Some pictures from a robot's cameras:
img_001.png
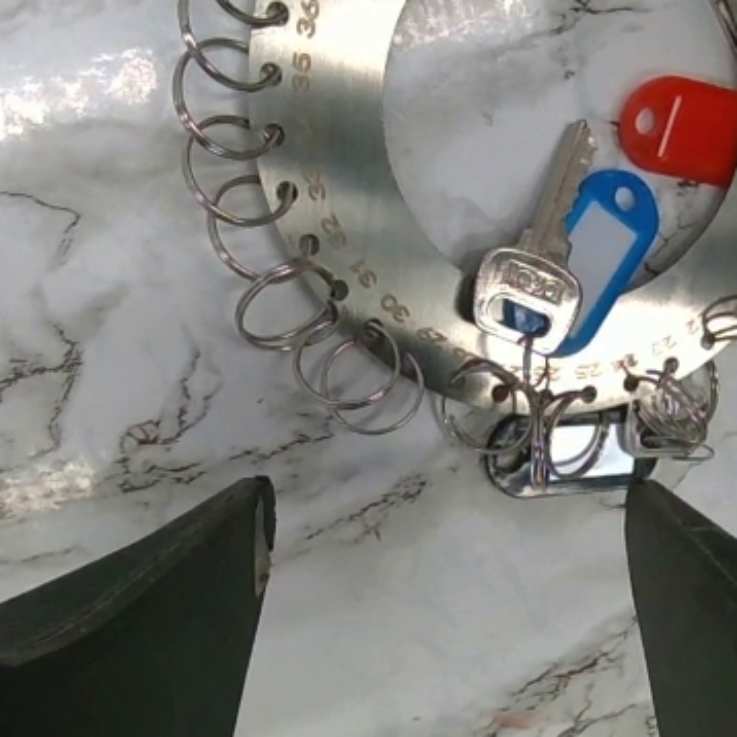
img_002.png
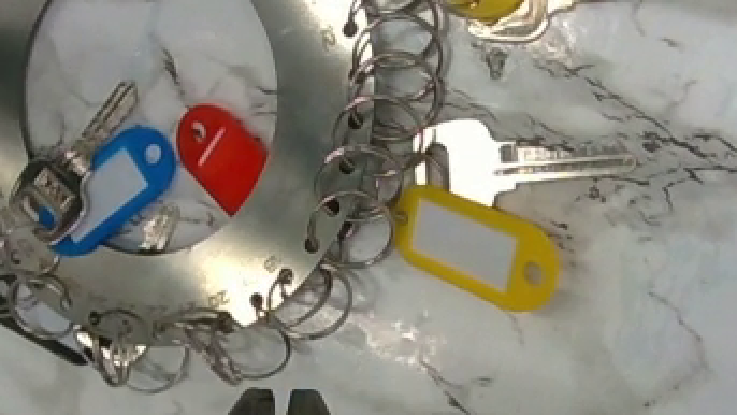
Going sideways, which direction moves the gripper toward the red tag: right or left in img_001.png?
right

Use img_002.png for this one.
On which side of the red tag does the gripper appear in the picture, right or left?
right

